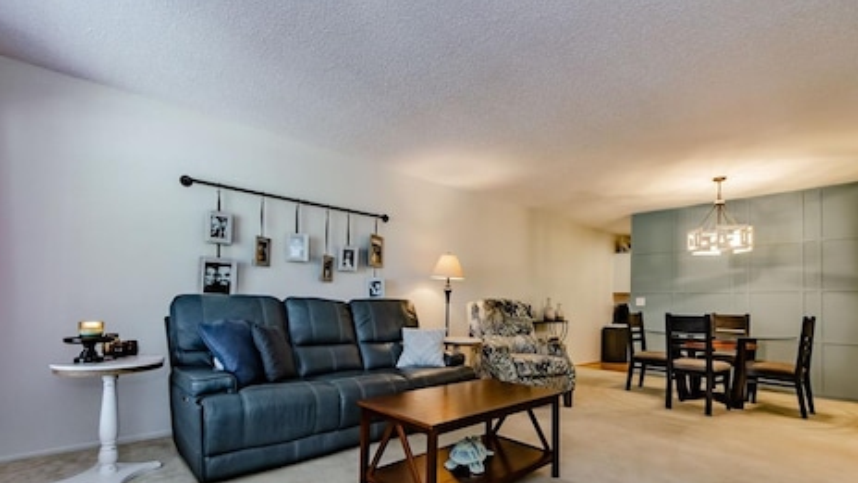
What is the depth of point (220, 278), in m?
3.484
